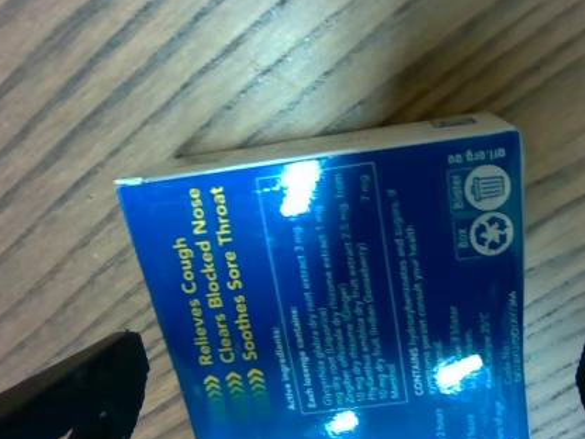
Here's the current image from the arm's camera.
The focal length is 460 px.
[INFO] fingertip-to-blue box located at column 329, row 244 displacement: left by 1 centimetre / up by 2 centimetres / forward by 1 centimetre
